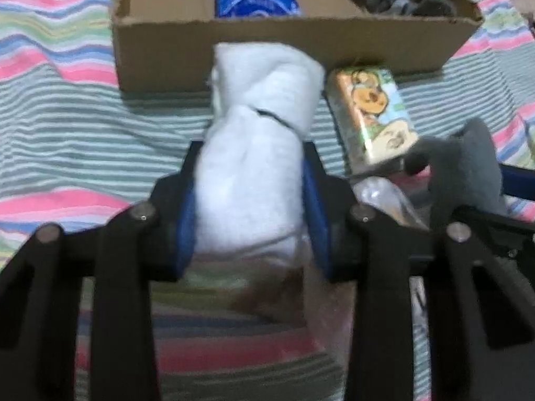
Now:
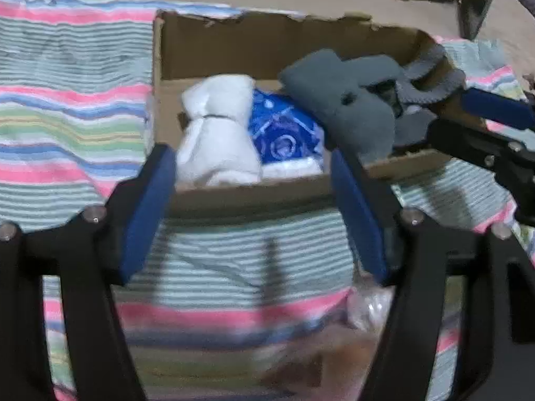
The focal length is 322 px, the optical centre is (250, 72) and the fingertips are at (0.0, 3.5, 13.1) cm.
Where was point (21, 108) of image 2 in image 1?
out of view
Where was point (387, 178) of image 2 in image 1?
[375, 61]
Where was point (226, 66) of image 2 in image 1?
out of view
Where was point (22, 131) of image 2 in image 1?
out of view
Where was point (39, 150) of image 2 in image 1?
[6, 44]
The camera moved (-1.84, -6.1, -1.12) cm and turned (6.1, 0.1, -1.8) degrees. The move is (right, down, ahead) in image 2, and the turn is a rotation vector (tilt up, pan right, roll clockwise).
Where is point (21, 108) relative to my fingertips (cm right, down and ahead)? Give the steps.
In image 1: out of view, so can't triangulate
Depth by eye ≈ 20.6 cm
Right of the camera ≈ -18.0 cm
Down from the camera ≈ 2.8 cm
From the fingertips = (right, down, depth) − fingertips = (-18.0, 2.8, 20.6) − (0.0, 3.5, 13.1) = (-18.0, -0.7, 7.5) cm
Would the fingertips close on that exact spot? no
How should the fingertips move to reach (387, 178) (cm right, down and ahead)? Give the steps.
In image 1: (375, 61)
Lens distortion: too large to triangulate
Depth by eye ≈ 21.5 cm
Right of the camera ≈ 10.2 cm
Down from the camera ≈ 7.9 cm
From the fingertips = (right, down, depth) − fingertips = (10.2, 7.9, 21.5) − (0.0, 3.5, 13.1) = (10.2, 4.4, 8.4) cm
Would the fingertips close on that exact spot? no
